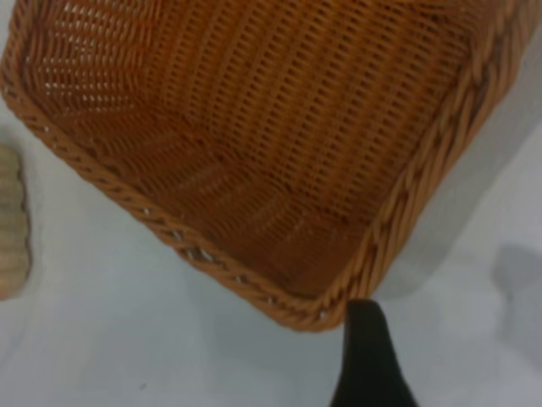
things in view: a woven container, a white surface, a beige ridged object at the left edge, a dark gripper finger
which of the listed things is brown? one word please container
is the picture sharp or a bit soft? a bit soft and blurry
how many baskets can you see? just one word one
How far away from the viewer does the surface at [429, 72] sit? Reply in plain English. Approximately 11.2 inches.
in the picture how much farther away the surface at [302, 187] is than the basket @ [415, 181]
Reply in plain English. The surface at [302, 187] is farther by 4.7 inches.
